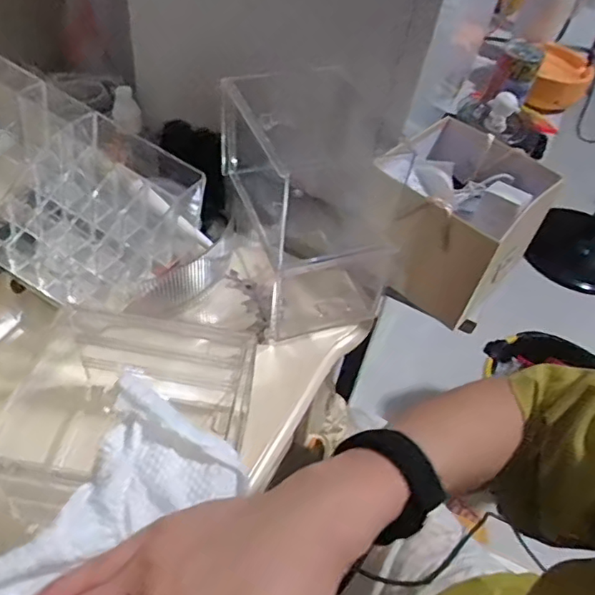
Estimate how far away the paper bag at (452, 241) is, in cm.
55.3
